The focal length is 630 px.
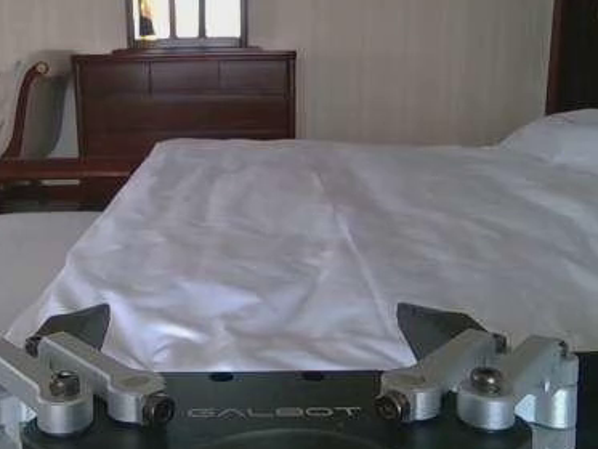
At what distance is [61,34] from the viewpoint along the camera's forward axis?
11.292 ft

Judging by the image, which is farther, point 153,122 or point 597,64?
point 597,64

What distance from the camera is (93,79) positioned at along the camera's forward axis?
311.8 centimetres

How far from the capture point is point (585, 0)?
11.932 feet

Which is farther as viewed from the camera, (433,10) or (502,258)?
(433,10)

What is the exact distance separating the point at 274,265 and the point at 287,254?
5.3 centimetres

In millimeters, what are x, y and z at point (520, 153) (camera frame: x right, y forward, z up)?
(603, 1817, 200)

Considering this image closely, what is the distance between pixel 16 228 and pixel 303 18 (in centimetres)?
247.7

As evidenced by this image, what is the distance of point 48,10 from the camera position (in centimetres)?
340.0

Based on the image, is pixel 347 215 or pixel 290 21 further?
pixel 290 21

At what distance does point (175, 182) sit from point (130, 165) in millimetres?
520

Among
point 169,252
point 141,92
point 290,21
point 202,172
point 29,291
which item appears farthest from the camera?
point 290,21

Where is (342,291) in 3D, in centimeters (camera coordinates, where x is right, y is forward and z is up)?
(4.8, 74.5, -7.5)

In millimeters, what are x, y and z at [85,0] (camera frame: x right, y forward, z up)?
(-1210, 3412, 1273)

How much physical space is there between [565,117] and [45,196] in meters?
2.79

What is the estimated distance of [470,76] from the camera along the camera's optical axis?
3800mm

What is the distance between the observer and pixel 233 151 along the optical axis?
5.346 ft

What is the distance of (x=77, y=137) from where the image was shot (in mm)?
3183

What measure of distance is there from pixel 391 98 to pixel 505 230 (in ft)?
9.45

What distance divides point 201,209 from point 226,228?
0.14m

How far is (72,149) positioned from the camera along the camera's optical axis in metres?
3.40

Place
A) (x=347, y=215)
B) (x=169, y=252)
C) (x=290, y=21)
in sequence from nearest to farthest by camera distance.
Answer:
(x=169, y=252) < (x=347, y=215) < (x=290, y=21)

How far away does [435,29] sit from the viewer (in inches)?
145.92
